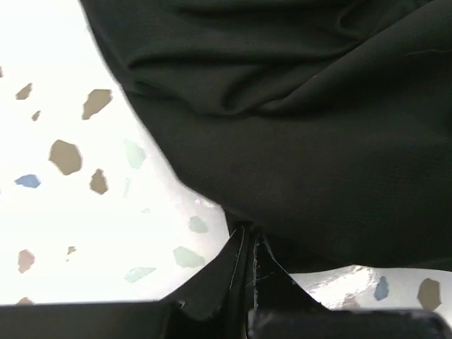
does the black cloth at (354, 111) fall within 30 millimeters of gripper tips
Write 1 for yes and 0 for no. 0
